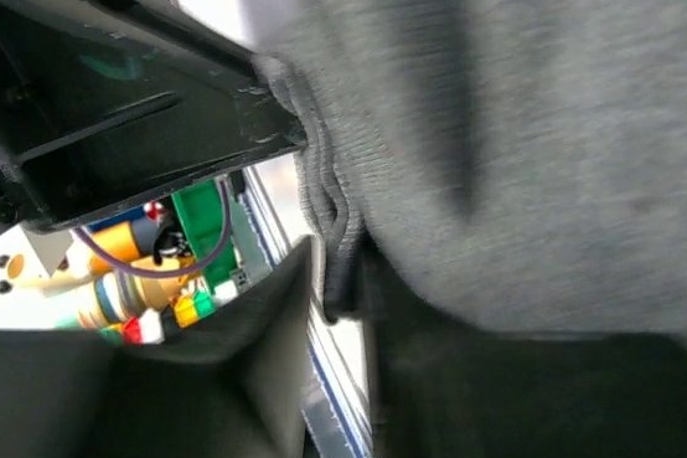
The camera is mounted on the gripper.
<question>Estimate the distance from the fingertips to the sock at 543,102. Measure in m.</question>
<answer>approx. 0.096 meters</answer>
